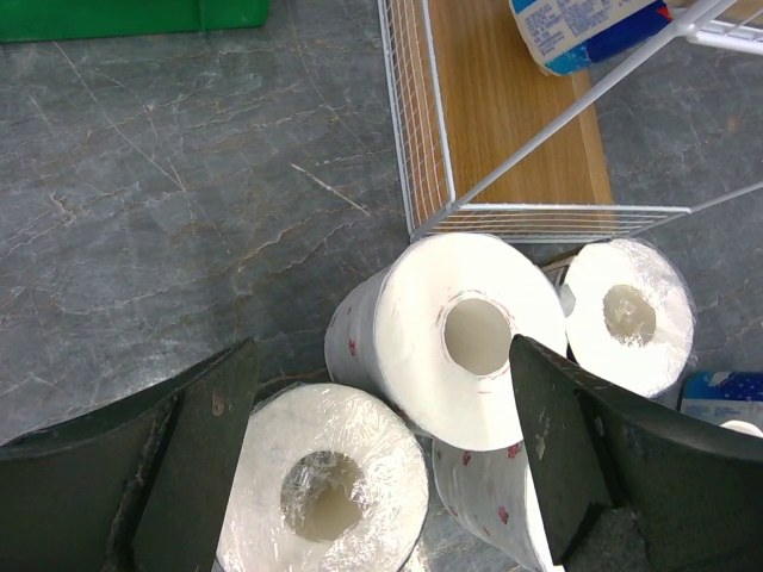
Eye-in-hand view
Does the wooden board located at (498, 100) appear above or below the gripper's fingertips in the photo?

above

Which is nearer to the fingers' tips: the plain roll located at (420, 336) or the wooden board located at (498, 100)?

the plain roll

